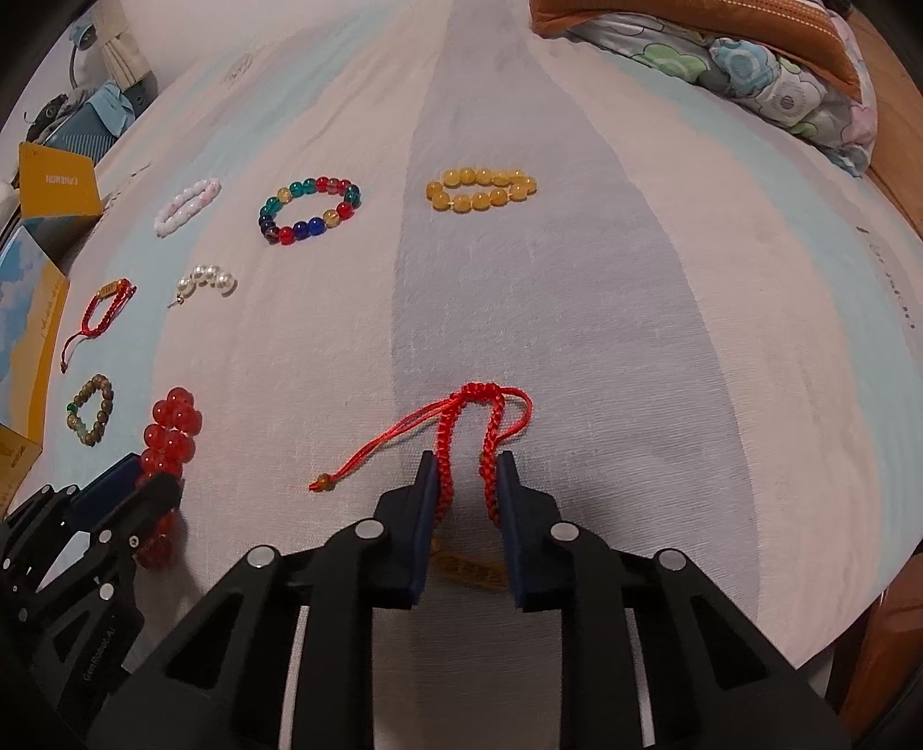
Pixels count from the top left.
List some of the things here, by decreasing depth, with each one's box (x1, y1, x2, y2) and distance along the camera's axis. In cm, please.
multicolored bead bracelet: [426, 167, 537, 213], 18.4 cm
multicolored bead bracelet: [259, 176, 361, 245], 17.3 cm
white pearl bracelet: [167, 265, 237, 309], 15.7 cm
red braided bracelet: [309, 382, 533, 527], 13.1 cm

